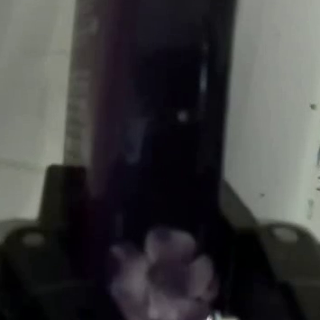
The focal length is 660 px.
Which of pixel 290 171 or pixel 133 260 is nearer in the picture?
pixel 133 260

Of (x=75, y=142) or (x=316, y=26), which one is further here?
(x=316, y=26)

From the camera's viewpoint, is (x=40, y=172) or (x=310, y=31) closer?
(x=310, y=31)

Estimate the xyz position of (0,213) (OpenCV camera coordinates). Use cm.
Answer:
(-6.6, 2.2, 27.0)

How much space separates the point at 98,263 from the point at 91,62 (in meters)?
0.040

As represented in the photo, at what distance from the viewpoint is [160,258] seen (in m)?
0.131

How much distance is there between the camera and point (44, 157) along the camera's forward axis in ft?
0.967

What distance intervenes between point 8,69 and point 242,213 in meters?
0.144

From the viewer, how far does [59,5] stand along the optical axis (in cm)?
28.6

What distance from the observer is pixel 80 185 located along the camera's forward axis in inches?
5.34

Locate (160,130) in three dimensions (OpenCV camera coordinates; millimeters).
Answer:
(0, -6, 130)

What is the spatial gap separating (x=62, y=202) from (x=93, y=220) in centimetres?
1.2

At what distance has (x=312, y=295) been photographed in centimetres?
10.9

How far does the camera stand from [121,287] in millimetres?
131

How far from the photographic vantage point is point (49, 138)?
0.297 meters

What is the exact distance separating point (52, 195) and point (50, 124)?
0.509 feet

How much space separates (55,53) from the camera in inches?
11.37
